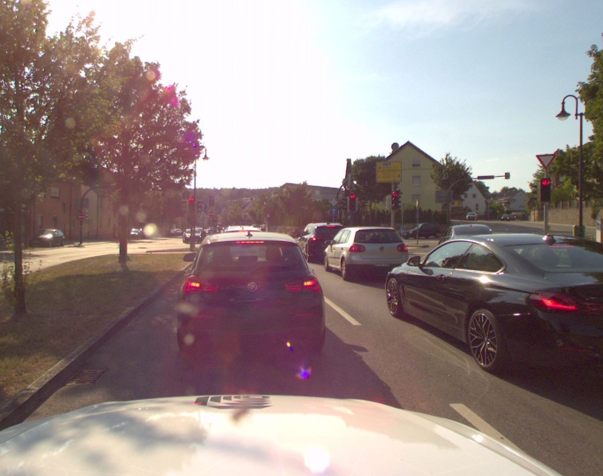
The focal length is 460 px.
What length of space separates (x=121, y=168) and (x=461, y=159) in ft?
170

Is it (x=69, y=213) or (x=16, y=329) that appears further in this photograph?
(x=69, y=213)

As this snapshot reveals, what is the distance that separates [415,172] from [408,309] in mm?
66315

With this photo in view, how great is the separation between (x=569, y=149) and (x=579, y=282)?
2625cm

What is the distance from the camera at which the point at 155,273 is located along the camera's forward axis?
1307 cm

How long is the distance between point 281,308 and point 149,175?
38.0 feet

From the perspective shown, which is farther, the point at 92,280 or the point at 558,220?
the point at 558,220

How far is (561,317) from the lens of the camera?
4.30 metres

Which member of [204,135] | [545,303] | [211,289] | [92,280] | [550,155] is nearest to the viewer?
[545,303]

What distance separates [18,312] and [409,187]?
68824 mm

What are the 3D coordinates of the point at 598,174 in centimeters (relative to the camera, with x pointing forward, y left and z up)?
(2662, -1494, 330)

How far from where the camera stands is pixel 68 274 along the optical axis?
12699 mm

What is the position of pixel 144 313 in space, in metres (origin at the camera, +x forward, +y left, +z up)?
(7.67, 2.78, -1.30)

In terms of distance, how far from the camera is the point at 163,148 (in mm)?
15310

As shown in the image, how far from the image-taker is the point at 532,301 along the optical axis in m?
4.56

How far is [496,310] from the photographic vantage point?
490cm

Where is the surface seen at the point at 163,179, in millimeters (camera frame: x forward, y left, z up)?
(15482, 4970, 2052)

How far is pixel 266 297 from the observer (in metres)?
5.02

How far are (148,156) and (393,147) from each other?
221 ft

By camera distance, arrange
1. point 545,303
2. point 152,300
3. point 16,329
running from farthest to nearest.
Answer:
point 152,300 → point 16,329 → point 545,303

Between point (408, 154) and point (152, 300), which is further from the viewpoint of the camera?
point (408, 154)

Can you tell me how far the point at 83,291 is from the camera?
30.8 feet

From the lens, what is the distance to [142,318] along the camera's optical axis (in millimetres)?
7267
